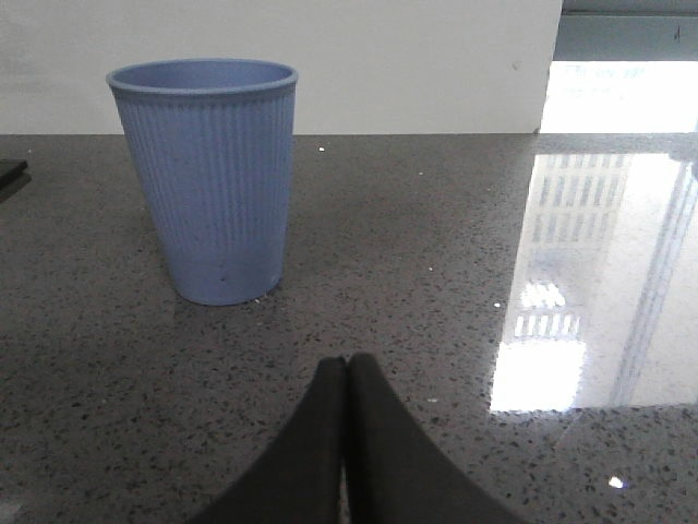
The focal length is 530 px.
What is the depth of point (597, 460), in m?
0.187
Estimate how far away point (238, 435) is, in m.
0.195
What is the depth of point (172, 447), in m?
0.190
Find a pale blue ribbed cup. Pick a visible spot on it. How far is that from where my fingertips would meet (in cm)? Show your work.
Where the fingertips would meet: at (356, 395), depth: about 11.7 cm
Pale blue ribbed cup: at (207, 180), depth: about 21.9 cm
Ahead = object depth - fingertip depth = 21.9 - 11.7 = 10.2 cm
Right of the fingertips: about -6.0 cm
Down from the fingertips: about -6.0 cm
Straight-line distance = sqrt(ahead^2 + right^2 + down^2) = sqrt(10.2^2 + (-6.0)^2 + (-6.0)^2) = 13.3 cm
